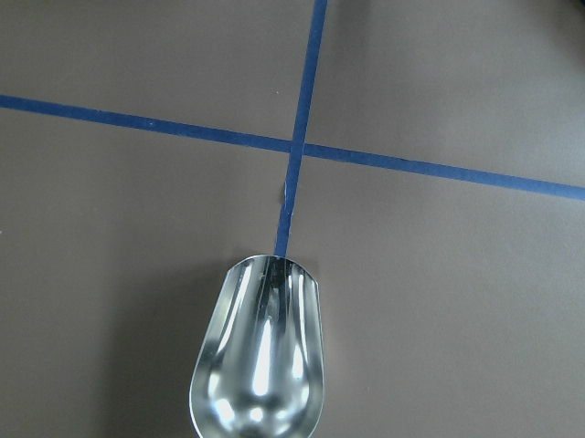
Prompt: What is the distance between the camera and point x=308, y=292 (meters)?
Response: approx. 0.330 meters

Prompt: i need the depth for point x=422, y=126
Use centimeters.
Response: approx. 34.1 centimeters

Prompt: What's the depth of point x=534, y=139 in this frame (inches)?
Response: approx. 13.5 inches

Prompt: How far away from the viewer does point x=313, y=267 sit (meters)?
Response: approx. 0.342 meters

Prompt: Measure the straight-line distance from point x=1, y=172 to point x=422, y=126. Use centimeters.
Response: approx. 34.0 centimeters

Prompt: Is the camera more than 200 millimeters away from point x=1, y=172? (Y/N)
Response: Y

